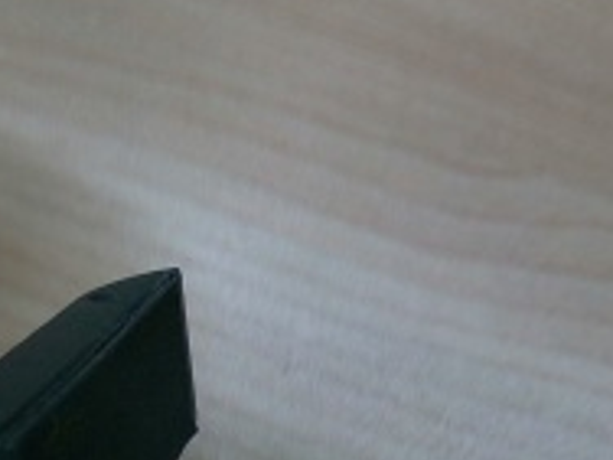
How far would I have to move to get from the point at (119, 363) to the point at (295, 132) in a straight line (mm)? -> approx 84 mm
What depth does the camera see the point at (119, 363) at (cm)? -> Maybe 7.7 cm.
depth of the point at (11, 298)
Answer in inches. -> Maybe 5.8 in.
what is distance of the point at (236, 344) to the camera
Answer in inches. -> It's 5.3 in away.
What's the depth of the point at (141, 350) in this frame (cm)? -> It's about 8.1 cm away.
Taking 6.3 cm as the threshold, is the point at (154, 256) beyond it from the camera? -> Yes.
